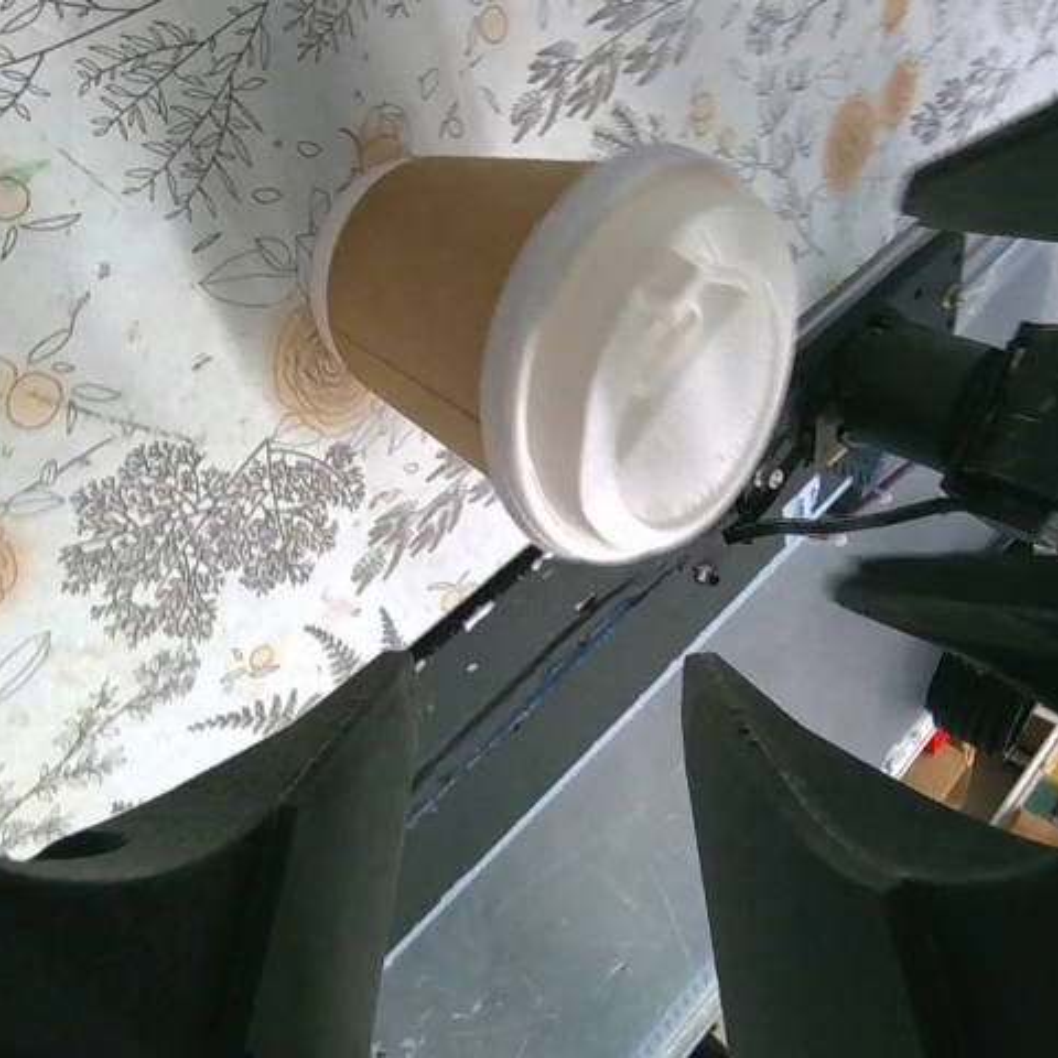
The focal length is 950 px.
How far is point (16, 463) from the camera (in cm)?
20.7
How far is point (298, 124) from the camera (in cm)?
22.4
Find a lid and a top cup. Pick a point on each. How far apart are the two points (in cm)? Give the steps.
Lid: pixel (642, 325), depth ~ 18.0 cm
Top cup: pixel (552, 298), depth ~ 17.1 cm
Offset across the image ~ 1.7 cm
Depth offset = 18.0 - 17.1 = 0.9 cm
Distance = sqrt(offset across the image**2 + depth offset**2) = sqrt(1.7**2 + 0.9**2) = 1.9 cm
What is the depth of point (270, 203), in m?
0.23
